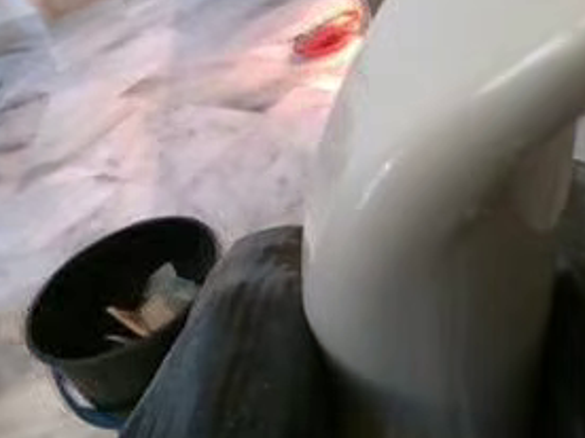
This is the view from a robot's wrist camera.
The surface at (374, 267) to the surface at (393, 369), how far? 1 centimeter.
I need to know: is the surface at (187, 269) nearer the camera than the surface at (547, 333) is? Nope.
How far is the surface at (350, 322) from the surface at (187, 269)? 117 centimeters.
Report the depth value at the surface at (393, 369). 7 centimeters.
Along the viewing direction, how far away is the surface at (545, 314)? 7 centimeters.
